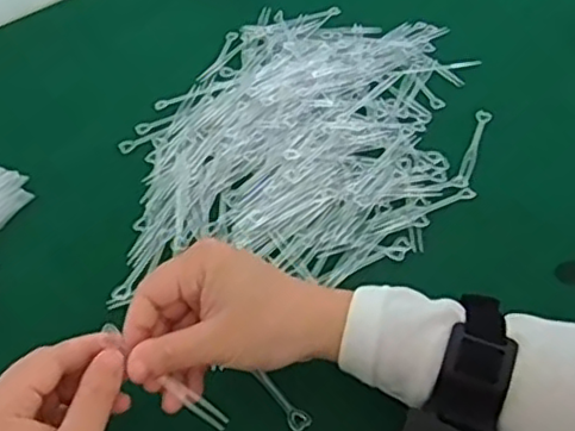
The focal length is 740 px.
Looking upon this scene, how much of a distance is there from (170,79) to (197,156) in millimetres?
109

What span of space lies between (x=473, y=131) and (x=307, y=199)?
150mm

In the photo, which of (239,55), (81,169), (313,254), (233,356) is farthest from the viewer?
(239,55)

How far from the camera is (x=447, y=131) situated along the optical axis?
1.899 ft

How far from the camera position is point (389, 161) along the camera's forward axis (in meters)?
0.560

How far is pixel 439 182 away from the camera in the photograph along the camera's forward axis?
0.538 meters

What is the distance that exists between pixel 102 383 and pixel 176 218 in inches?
6.96

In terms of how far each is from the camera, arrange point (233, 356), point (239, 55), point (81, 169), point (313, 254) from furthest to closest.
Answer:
point (239, 55)
point (81, 169)
point (313, 254)
point (233, 356)

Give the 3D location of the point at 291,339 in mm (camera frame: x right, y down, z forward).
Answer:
(2, 65, 392)

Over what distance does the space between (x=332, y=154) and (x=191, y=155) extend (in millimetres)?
109

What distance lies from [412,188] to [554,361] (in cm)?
18.2

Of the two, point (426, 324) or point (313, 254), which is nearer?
point (426, 324)

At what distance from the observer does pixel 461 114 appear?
0.596 metres

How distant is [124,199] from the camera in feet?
1.800

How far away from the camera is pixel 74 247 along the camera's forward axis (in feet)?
1.713

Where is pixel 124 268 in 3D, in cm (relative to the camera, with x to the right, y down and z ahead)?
(-11.1, 3.6, 50.9)

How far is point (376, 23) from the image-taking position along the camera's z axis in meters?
0.701

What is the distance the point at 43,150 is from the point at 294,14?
271mm

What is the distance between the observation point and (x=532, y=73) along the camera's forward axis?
621mm

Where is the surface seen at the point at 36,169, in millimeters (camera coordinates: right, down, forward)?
(-191, -35, 568)

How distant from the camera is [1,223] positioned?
1.753 feet

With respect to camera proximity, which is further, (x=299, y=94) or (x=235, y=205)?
(x=299, y=94)

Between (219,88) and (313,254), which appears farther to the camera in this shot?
(219,88)
